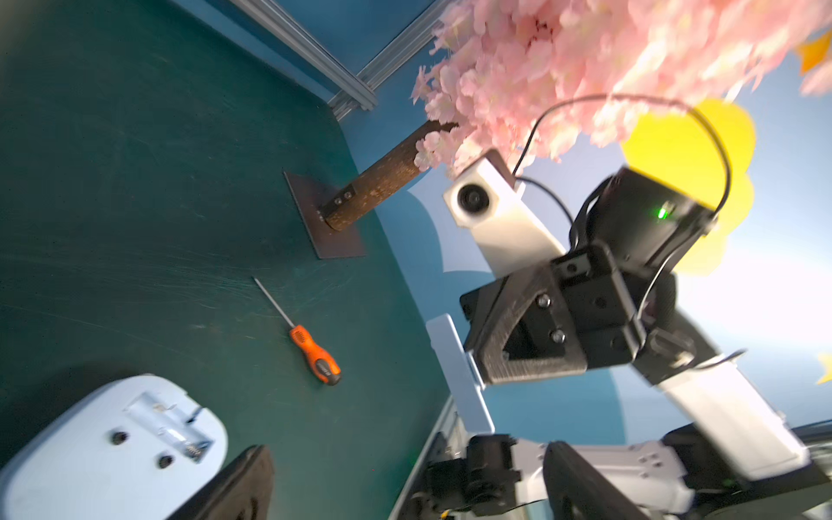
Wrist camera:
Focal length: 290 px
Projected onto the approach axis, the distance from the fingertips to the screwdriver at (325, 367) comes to 20 cm.
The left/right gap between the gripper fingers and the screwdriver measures 10 cm to the left.
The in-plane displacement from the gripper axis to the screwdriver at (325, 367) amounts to 10 cm to the left and 15 cm down.
